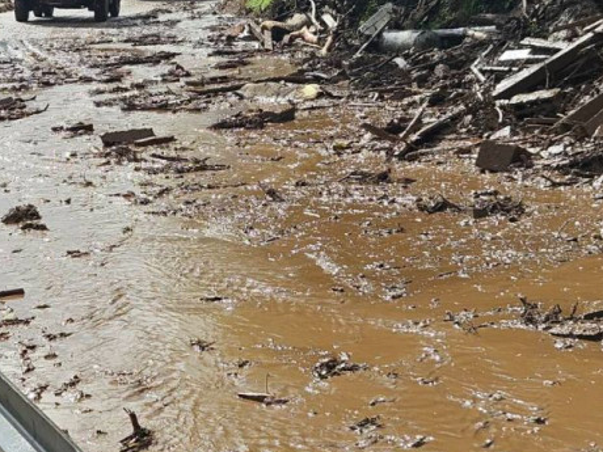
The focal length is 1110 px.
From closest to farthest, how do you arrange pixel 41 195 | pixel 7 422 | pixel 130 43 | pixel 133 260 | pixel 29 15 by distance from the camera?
pixel 7 422 < pixel 133 260 < pixel 41 195 < pixel 130 43 < pixel 29 15

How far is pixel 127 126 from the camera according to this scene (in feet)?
46.5

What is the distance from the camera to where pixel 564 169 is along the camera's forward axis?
1043cm

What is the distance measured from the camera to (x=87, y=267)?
8.13 meters

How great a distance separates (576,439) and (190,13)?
30972 mm

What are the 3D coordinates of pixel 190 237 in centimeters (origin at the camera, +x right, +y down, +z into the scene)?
(-88, 9, 881)

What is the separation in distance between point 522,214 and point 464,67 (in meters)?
6.58

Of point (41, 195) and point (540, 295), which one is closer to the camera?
point (540, 295)

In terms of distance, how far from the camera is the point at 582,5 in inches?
590

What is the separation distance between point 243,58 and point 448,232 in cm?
1268

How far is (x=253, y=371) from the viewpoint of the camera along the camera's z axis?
19.7 ft

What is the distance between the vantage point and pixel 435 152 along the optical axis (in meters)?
11.8

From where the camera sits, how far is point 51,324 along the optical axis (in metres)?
6.93

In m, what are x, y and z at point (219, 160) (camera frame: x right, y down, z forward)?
(-0.88, -0.70, 11.85)

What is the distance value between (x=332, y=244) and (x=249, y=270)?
919 mm

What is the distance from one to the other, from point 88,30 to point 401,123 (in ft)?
56.8

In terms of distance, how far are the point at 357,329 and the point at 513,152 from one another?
468cm

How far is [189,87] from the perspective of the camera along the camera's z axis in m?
17.0

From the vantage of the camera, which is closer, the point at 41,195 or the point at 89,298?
the point at 89,298

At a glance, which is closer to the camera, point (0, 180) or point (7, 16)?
point (0, 180)

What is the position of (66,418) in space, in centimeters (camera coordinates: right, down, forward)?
(-117, 96, 545)

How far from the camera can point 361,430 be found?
5251 mm

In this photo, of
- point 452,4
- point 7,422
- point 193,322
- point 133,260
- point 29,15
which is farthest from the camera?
point 29,15
